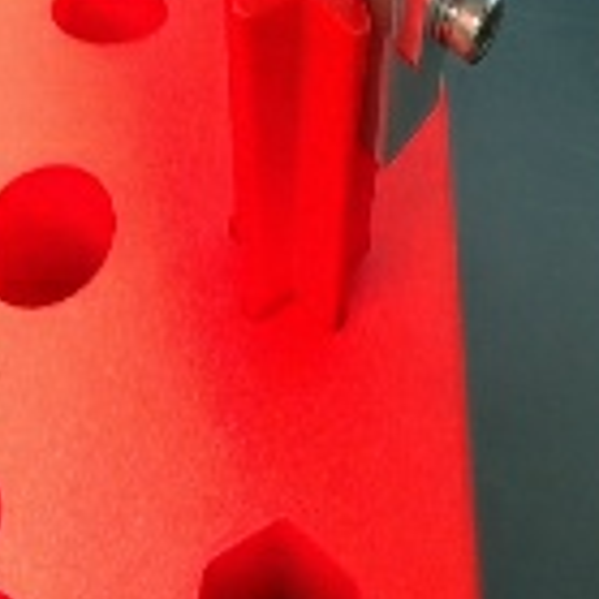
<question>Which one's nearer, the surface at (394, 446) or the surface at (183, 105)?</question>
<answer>the surface at (394, 446)</answer>
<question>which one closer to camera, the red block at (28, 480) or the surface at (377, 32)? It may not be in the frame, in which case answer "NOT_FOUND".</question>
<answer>the surface at (377, 32)</answer>
